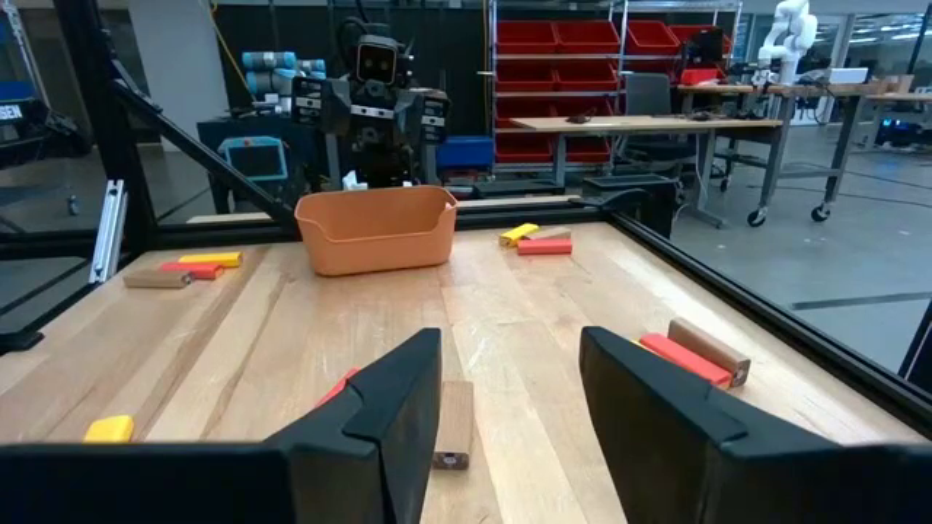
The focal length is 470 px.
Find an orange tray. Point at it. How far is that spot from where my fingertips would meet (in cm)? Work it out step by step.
Where the fingertips would meet: pixel (514, 346), depth ≈ 10.9 cm
Orange tray: pixel (370, 223), depth ≈ 69.1 cm
Ahead = object depth - fingertip depth = 69.1 - 10.9 = 58.2 cm
Right of the fingertips ≈ -15.4 cm
Down from the fingertips ≈ -8.1 cm
Distance = √(ahead² + right² + down²) = √(58.2² + (-15.4)² + (-8.1)²) = 60.7 cm
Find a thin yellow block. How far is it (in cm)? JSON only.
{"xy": [227, 259], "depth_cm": 61.8}
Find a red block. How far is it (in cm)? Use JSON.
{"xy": [555, 246], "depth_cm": 64.8}
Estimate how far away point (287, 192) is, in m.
2.790
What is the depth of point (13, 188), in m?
3.346
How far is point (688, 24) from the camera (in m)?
4.560
